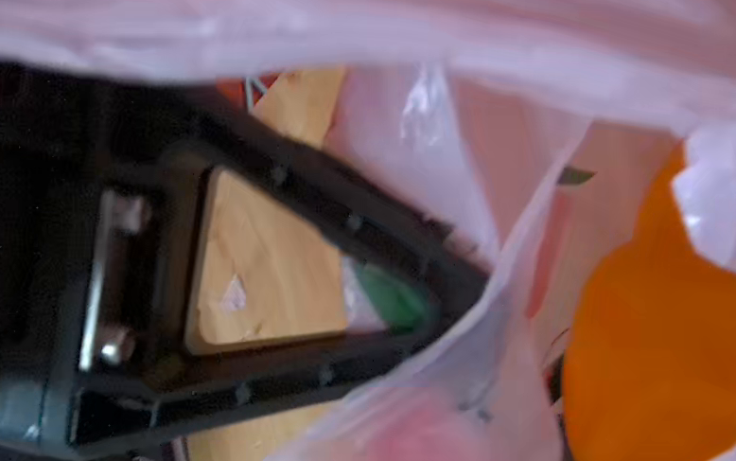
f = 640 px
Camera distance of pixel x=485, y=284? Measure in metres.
0.112 m
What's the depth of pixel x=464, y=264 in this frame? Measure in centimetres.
10.8 cm
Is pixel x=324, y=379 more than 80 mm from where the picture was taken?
yes
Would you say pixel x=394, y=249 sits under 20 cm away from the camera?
yes
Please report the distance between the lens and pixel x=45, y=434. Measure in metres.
0.097 m
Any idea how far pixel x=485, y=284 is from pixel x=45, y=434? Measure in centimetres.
7.8 cm
